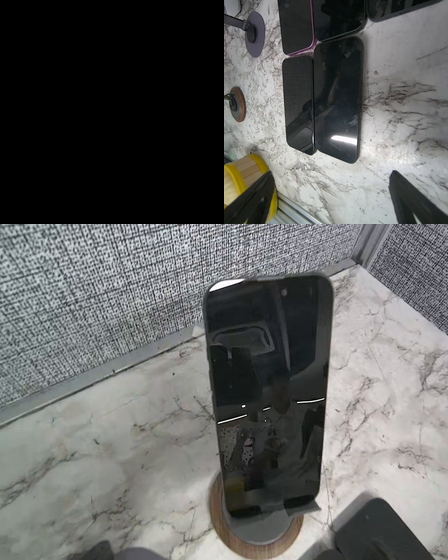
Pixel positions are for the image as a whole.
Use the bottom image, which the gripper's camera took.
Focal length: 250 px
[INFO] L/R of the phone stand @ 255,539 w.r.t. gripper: right
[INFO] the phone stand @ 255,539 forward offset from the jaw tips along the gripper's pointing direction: 9.7 cm
